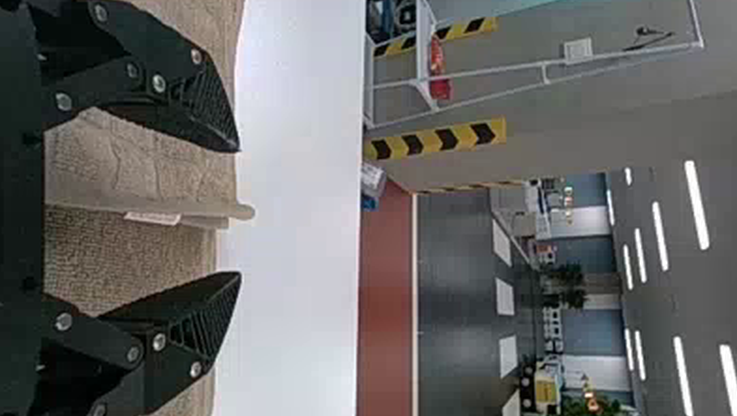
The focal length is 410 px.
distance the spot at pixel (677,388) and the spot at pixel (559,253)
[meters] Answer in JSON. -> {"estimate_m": 7.14}
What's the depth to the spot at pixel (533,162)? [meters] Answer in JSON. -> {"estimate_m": 2.32}
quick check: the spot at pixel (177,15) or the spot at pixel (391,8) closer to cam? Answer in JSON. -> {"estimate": "spot at pixel (177,15)"}
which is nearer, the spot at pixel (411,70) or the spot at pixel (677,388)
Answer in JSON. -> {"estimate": "spot at pixel (411,70)"}
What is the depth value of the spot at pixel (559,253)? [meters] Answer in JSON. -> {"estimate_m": 13.92}
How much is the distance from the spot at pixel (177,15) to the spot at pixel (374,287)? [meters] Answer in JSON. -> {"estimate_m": 2.19}
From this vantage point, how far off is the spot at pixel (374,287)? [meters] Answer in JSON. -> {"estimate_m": 2.37}
